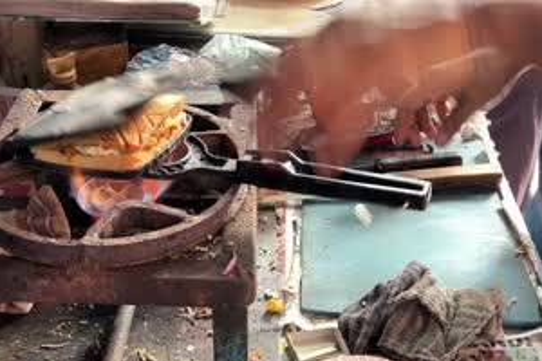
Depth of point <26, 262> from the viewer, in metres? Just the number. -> 0.790
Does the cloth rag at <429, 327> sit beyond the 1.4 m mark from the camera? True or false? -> False
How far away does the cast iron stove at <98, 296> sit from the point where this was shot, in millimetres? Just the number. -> 790
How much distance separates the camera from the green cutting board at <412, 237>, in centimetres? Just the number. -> 101.5
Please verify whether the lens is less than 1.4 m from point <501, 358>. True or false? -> True
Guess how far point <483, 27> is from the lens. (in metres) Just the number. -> 0.768
